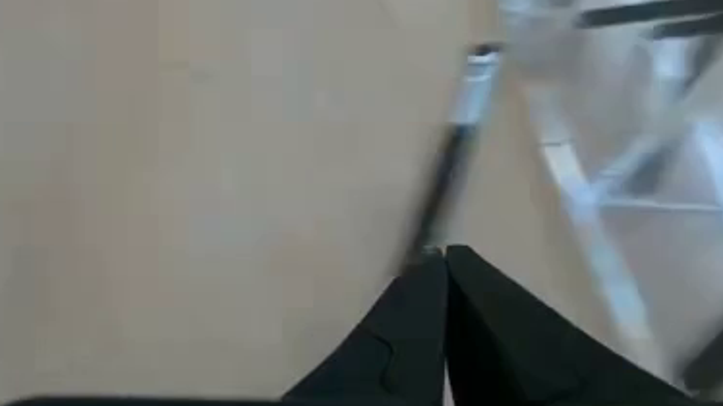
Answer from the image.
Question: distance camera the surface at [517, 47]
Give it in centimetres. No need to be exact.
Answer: The depth is 19 cm.

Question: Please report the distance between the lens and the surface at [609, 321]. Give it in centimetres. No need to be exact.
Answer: It's about 15 cm away.

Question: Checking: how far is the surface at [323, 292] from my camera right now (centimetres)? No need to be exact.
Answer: The surface at [323, 292] sits about 13 cm away.

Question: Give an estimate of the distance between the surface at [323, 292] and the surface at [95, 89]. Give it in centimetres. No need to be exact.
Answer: Approximately 7 cm.

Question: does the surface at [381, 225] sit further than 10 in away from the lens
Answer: No

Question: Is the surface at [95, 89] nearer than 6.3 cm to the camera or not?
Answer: No

